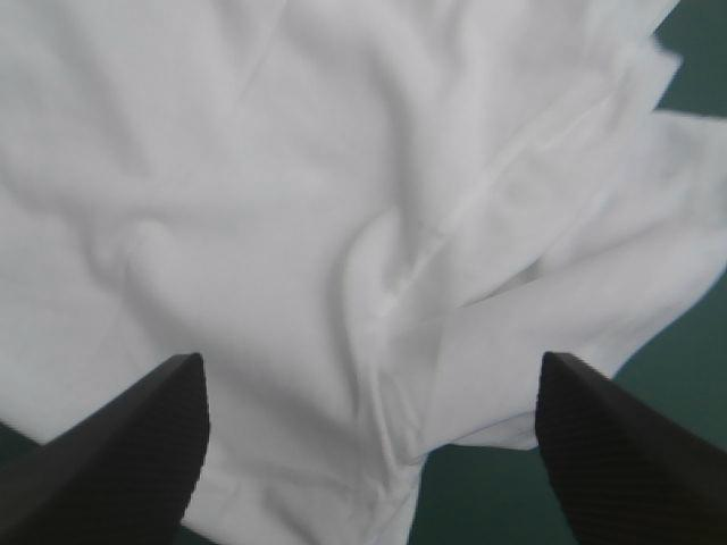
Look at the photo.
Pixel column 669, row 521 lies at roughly 73 millimetres from the camera.
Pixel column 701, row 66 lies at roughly 232 millimetres from the camera.
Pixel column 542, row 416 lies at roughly 119 millimetres from the camera.
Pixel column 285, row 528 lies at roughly 241 millimetres from the camera.
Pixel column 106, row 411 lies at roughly 93 millimetres from the camera.
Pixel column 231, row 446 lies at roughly 246 millimetres from the camera.
